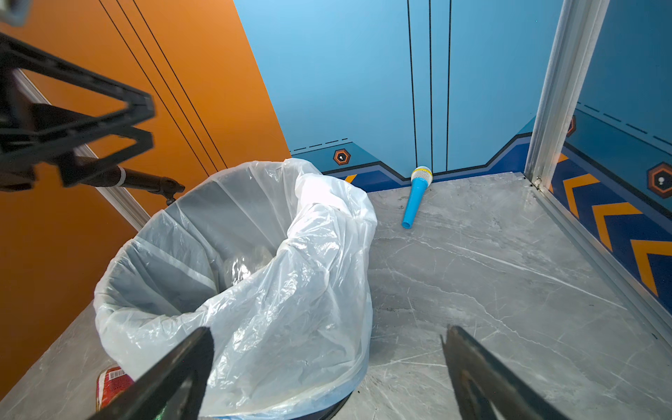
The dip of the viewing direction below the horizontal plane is 37 deg.
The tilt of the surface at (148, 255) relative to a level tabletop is 69 deg.
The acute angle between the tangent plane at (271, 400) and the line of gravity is 4 deg.
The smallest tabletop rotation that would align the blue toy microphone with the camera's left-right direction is 66 deg.
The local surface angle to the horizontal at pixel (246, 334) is 52 deg.
